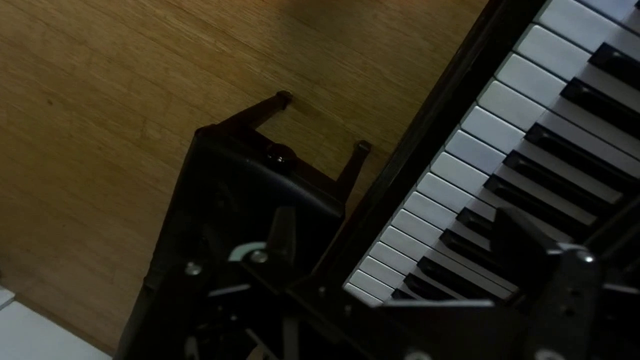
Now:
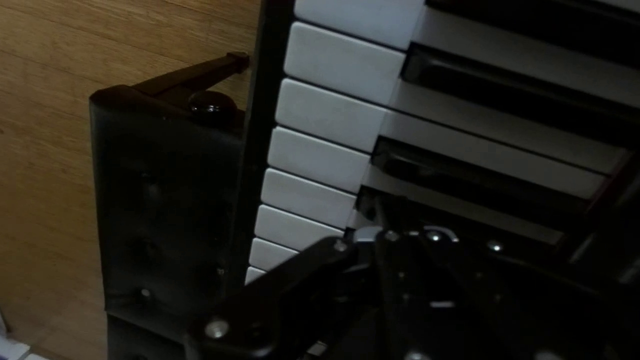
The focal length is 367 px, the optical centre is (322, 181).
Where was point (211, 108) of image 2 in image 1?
[280, 159]
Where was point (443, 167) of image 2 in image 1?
[446, 275]
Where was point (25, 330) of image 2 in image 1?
[14, 278]
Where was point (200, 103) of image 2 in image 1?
[273, 153]
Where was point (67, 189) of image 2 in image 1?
[98, 164]
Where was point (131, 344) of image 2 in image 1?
hidden
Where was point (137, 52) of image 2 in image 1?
[197, 69]
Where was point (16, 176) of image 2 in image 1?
[52, 142]
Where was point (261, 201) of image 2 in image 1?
[357, 266]
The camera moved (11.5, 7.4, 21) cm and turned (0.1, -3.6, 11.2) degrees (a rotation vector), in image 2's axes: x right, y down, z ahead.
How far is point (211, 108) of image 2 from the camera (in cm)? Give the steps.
Match in image 1: (280, 159)
Lens distortion: small
Without the rotation = (280, 159) rotated by (-0.1, 3.6, -11.2) degrees = (300, 166)
Shift in x = 300 - 211 = 89 px
Pixels from centre = 300 - 322 = -22 px
Depth = (focal length × move right - pixels from centre × move ahead) / shift = (367 × 11.5 - (-22) × 21) / 89 = (4220.5 - (-462)) / 89 = 4682.5 / 89 = 52.6 cm
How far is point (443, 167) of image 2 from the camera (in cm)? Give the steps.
Match in image 1: (446, 275)
Lens distortion: small
Without the rotation = (446, 275) rotated by (-0.1, 3.6, -11.2) degrees = (489, 249)
Shift in y = 249 - 167 = 82 px
Pixels from centre = 249 - 181 = 68 px
Depth = (focal length × move down - pixels from centre × move ahead) / shift = (367 × 7.4 - 68 × 21) / 82 = (2715.8 - 1428) / 82 = 1287.8 / 82 = 15.7 cm
